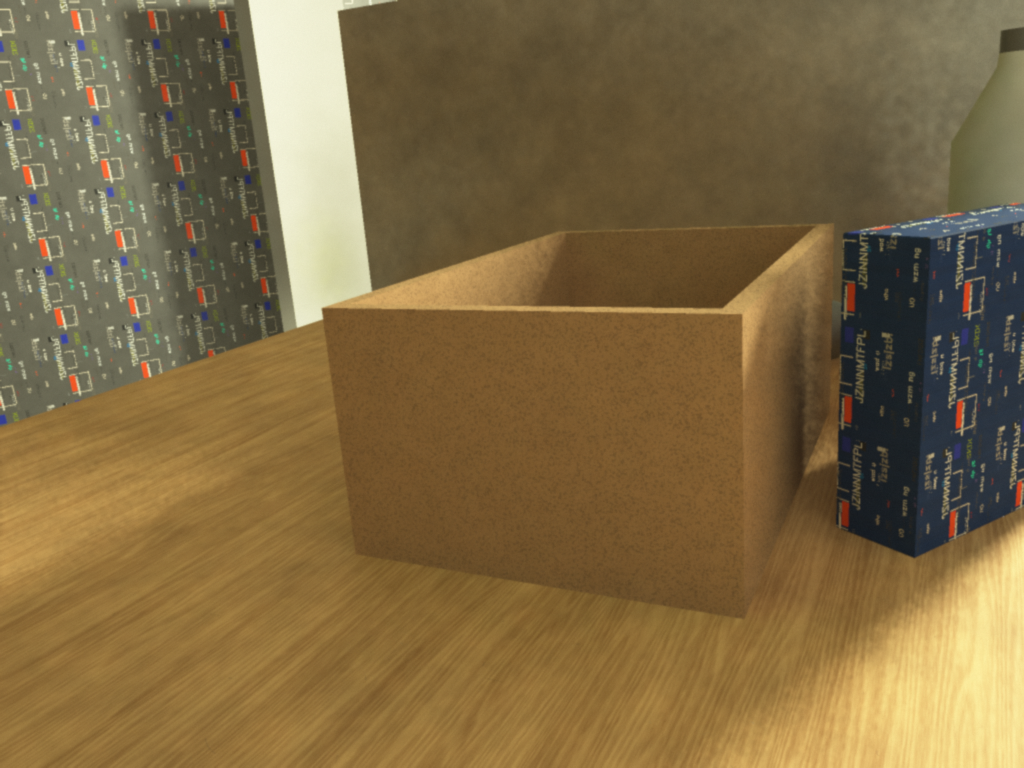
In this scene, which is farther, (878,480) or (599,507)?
(878,480)

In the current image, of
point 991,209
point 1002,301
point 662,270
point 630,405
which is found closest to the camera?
point 630,405

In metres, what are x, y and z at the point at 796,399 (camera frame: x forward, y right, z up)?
(0.609, 0.199, -0.011)

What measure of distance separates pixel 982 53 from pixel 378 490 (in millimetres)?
960

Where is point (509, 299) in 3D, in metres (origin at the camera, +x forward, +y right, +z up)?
(0.752, -0.002, 0.073)

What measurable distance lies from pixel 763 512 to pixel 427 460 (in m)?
0.205

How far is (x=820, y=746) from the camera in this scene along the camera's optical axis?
1.232 feet

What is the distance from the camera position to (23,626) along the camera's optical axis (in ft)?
1.742

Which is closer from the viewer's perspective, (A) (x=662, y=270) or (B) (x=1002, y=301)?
(B) (x=1002, y=301)

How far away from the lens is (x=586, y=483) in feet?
1.628

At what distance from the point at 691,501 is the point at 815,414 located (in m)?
0.284

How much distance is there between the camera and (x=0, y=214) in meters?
2.966

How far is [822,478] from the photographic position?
65.2cm

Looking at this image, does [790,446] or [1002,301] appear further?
[790,446]

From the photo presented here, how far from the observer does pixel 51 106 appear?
2984 mm

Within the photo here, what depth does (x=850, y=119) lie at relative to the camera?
115.6 cm

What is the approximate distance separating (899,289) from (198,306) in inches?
126.50

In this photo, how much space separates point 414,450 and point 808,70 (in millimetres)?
896

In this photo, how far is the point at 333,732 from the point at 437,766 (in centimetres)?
5.9

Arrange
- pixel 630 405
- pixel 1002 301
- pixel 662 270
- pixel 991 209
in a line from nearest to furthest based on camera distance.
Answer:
pixel 630 405 < pixel 1002 301 < pixel 991 209 < pixel 662 270

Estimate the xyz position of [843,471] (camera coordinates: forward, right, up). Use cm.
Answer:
(55.8, 21.2, -5.6)

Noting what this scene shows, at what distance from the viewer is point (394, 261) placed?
5.067 feet

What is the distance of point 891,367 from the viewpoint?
511 millimetres
